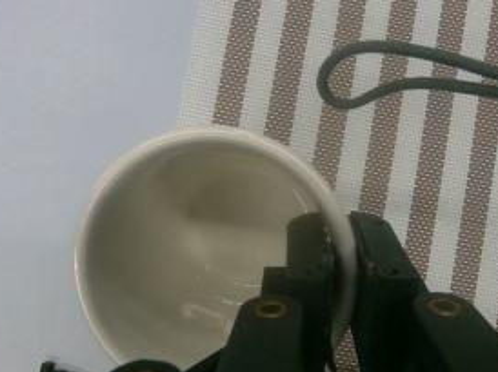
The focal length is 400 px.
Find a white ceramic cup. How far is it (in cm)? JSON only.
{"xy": [199, 198], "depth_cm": 14.5}
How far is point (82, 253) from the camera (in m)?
0.101
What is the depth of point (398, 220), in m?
0.169
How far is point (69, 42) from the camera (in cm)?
16.6
